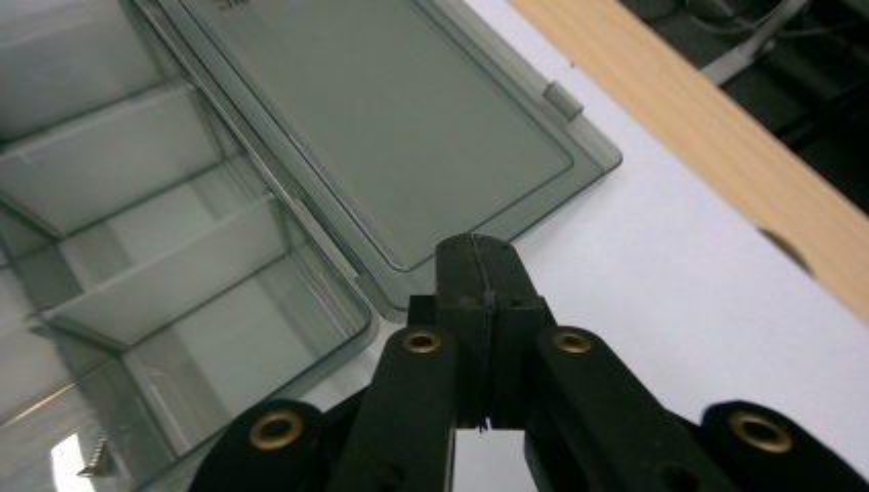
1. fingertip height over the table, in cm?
The tips are 5.8 centimeters up.
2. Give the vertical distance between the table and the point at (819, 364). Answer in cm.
Its height is 0.0 centimeters.
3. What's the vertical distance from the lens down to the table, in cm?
The camera is at 16.0 centimeters.
